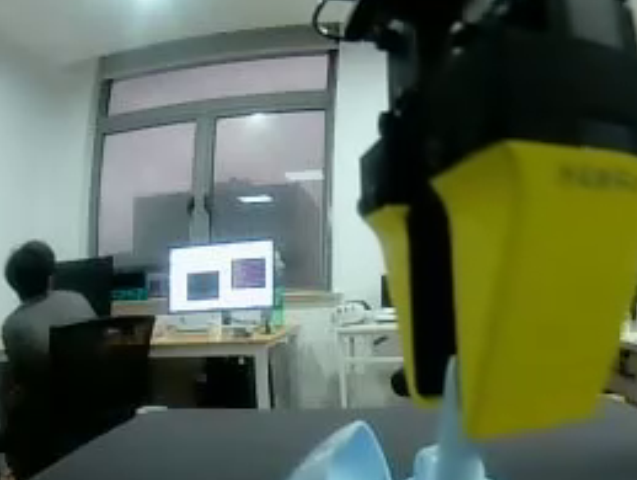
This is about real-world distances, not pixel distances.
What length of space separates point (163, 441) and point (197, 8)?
105.07 inches

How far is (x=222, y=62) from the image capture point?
314.7 centimetres

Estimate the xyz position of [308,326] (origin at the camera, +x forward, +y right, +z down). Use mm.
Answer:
(2724, -54, 451)

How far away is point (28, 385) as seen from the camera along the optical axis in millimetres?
1622

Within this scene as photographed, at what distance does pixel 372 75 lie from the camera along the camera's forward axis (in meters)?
2.94

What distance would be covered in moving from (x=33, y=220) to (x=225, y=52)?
1522mm

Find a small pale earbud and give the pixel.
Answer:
[448, 429]

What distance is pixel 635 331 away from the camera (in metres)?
1.52

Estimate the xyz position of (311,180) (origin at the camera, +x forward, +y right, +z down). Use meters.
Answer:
(3.024, -0.051, -0.345)

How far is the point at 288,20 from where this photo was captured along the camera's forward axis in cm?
286.1

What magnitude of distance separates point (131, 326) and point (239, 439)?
1360 mm

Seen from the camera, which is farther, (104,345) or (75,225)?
(75,225)

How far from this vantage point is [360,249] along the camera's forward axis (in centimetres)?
284.9

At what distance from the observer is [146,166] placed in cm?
320.5

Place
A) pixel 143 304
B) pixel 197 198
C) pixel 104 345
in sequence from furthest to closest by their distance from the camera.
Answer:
pixel 197 198 > pixel 143 304 > pixel 104 345

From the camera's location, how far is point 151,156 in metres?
3.21

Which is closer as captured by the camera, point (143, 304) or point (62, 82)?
point (143, 304)

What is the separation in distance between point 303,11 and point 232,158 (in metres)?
0.96
